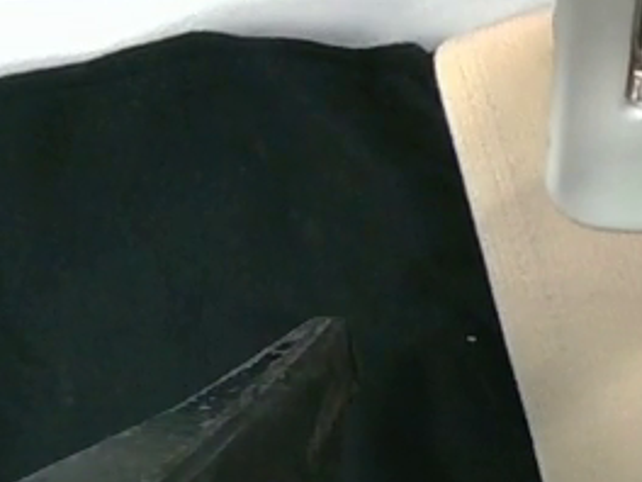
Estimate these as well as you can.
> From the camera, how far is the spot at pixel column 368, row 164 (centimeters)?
I'd say 17.1 cm.
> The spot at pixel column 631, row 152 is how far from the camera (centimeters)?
Roughly 8.8 cm.
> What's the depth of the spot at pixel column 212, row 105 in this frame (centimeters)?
18.5 cm.
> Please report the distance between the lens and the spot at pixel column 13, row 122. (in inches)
The spot at pixel column 13, row 122 sits about 8.0 in away.
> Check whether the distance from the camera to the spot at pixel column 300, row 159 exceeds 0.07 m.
yes
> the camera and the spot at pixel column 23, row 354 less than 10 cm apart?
no
